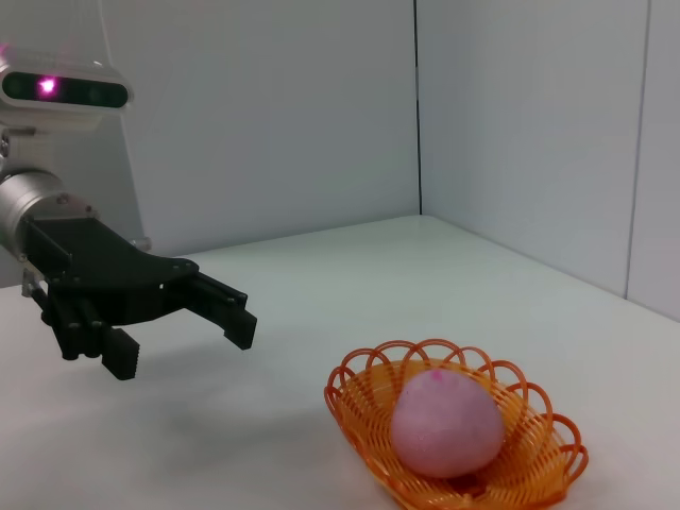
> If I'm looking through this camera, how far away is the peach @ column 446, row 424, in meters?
0.366 meters or so.
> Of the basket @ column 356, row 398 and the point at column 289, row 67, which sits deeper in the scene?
I'd go with the point at column 289, row 67.
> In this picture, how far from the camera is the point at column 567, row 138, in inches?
It's 25.3 inches away.
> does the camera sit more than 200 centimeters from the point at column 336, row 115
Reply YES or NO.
NO.
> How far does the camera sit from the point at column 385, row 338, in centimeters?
I'd say 57.7 centimeters.
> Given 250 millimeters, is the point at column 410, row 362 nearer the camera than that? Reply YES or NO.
NO.
